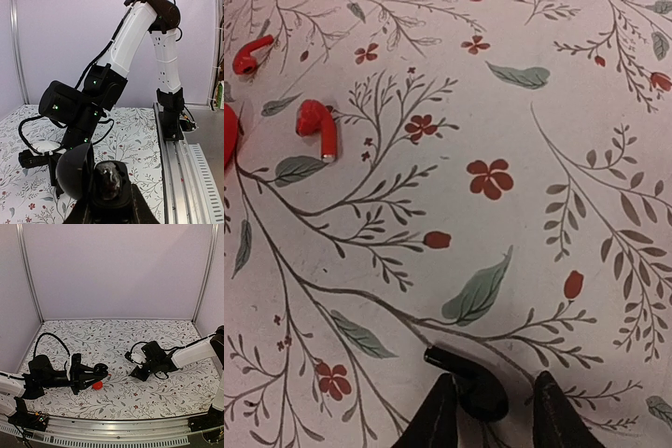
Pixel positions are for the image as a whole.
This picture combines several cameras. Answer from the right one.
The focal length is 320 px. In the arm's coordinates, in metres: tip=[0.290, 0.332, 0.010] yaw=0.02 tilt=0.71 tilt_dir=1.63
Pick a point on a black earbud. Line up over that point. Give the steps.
Black earbud: at (471, 381)
Going straight down, the gripper lands at: (494, 383)
Gap right in the image: about -0.008 m
Gap up in the image: about 0.001 m
Image right, in the arm's axes = (cos(yaw), sin(yaw)) = (cos(0.02), sin(0.02)) = (1.000, 0.020)
Image up, in the arm's axes = (-sin(yaw), cos(yaw)) = (-0.020, 1.000)
Move = gap right * image right + gap up * image up = -0.008 * (1.000, 0.020) + 0.001 * (-0.020, 1.000) = (-0.008, 0.001) m
Target = tip + move = (0.290, 0.332) + (-0.008, 0.001) = (0.282, 0.333) m
Distance to move = sqrt((-0.008)^2 + 0.001^2) = 0.008 m
Lined up already (within 0.02 m)? 0.008 < 0.02, so yes
